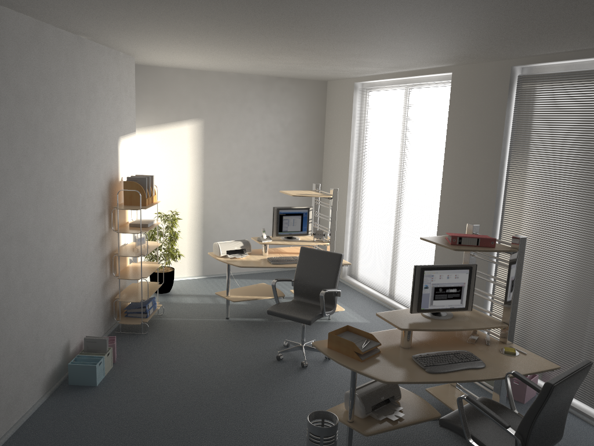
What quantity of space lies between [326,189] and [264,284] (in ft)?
7.30

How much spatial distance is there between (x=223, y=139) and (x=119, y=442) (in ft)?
15.4

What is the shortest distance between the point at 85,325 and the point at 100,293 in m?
0.42

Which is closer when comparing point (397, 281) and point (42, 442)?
point (42, 442)

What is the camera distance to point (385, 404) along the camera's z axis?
382 centimetres

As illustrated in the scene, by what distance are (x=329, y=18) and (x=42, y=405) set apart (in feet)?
12.1

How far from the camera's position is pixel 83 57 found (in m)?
4.68

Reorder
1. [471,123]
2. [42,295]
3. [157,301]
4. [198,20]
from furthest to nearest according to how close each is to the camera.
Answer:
[157,301] → [471,123] → [42,295] → [198,20]

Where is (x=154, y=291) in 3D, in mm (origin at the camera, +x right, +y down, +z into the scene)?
(-1615, 777, 5812)

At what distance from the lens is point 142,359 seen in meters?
5.00

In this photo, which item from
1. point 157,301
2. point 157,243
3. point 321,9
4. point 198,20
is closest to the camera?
point 321,9

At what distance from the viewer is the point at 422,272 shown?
3840 mm

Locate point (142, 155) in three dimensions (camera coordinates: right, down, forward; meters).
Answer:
(-2.11, -0.91, 7.02)

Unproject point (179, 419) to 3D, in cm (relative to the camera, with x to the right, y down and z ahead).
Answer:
(-92, 154, 403)

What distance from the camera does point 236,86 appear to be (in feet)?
24.3

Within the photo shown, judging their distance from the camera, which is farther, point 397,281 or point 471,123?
point 397,281

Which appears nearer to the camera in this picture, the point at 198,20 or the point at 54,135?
the point at 198,20

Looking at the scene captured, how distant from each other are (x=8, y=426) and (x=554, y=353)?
4.50m

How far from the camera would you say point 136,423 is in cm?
395

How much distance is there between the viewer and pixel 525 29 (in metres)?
3.42

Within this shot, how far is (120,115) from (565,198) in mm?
4524

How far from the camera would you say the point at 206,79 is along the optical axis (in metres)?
7.20

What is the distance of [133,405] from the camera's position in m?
4.20
